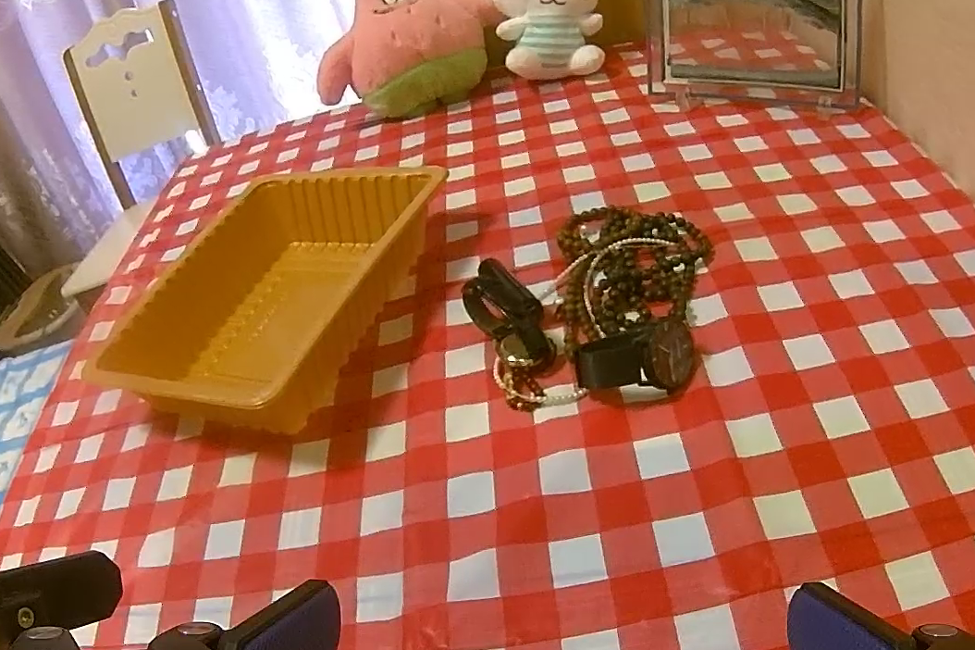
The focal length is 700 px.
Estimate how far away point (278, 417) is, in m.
0.411
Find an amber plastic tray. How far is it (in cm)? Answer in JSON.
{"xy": [243, 335], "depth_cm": 52.7}
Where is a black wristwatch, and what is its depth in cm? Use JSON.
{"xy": [655, 356], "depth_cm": 39.0}
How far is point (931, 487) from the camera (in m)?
0.334
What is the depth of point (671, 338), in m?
0.402
